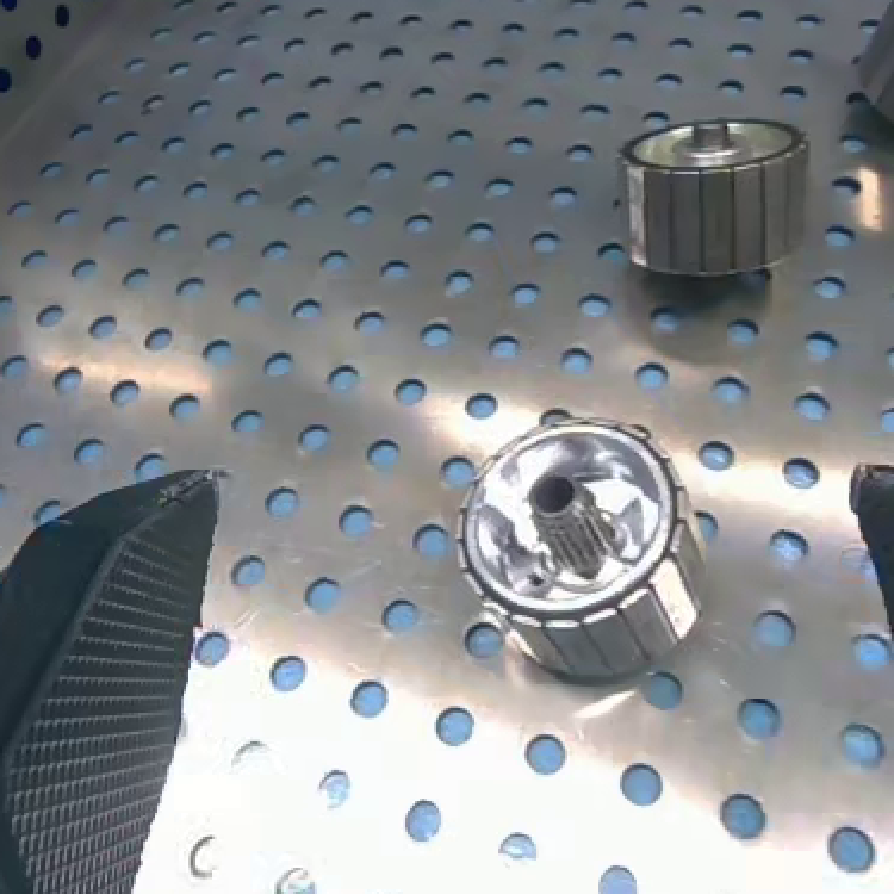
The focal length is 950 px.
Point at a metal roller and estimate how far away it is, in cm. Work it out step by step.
Position in the image: (714, 189)
Edge pixels: (623, 196), (804, 196)
Span in the image = 804 − 623 = 181 px
True span ≈ 3.6 cm
Depth = focal length × true span ÷ span in the image = 950 × 3.6 ÷ 181 = 18.9 cm
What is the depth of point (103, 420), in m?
0.213
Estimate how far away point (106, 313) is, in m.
0.232
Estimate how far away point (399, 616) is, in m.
0.176
